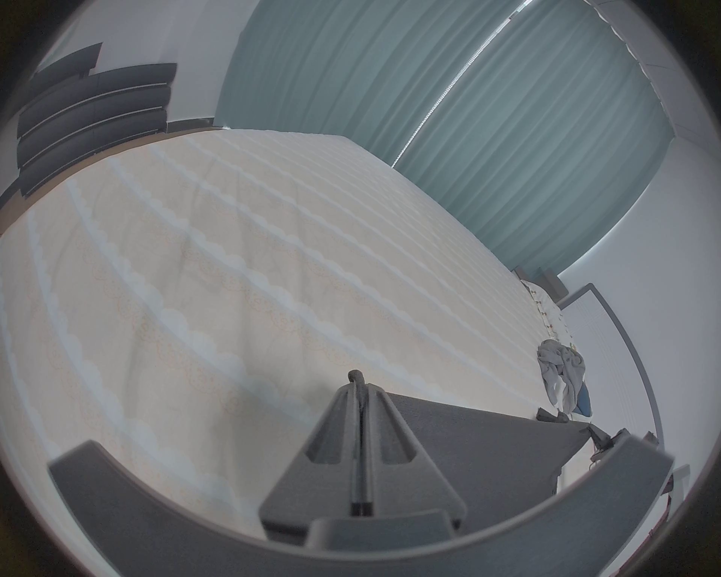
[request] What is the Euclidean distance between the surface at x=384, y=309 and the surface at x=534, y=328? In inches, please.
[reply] 33.8 inches
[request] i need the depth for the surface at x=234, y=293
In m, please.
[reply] 0.155 metres
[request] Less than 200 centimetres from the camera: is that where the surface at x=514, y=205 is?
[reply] yes
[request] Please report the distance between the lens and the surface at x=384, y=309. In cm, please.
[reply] 24.4 centimetres
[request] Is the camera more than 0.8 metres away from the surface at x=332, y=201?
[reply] no
